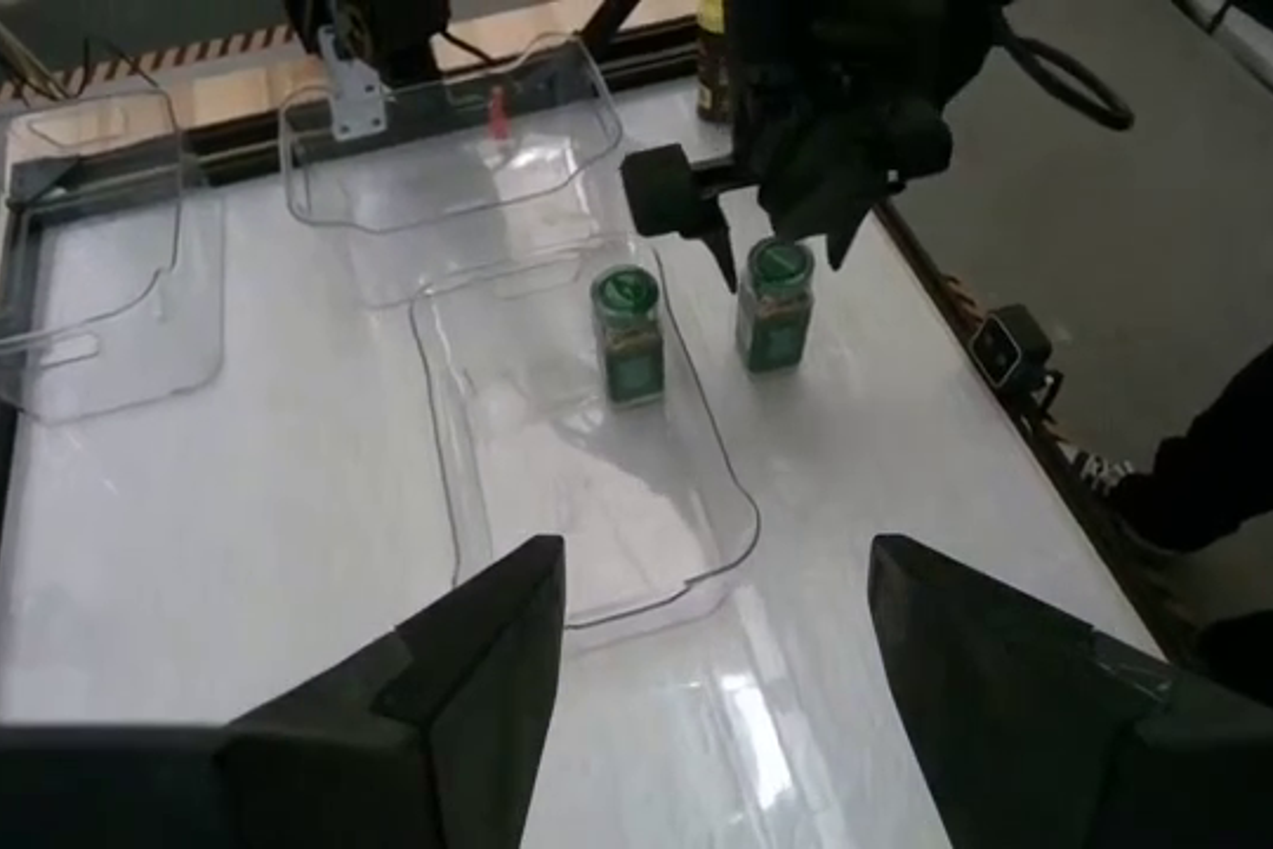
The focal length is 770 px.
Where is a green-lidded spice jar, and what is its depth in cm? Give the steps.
Pixel: (625, 286)
Edges: (597, 338), (660, 333)
Size in the image = √((660 - 597)² + (338 - 333)²) = 63 px
Real size ≈ 4.2 cm
Depth = focal length · real size / size in the image = 770 · 4.2 / 63 = 51.3 cm
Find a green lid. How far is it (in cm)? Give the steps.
Pixel: (776, 258)
Edges: (750, 264), (812, 264)
Size in the image = 812 - 750 = 62 px
Real size ≈ 4.1 cm
Depth = focal length · real size / size in the image = 770 · 4.1 / 62 = 50.9 cm
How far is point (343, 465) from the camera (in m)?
0.561
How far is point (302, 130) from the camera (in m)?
0.728
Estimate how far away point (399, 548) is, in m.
0.527
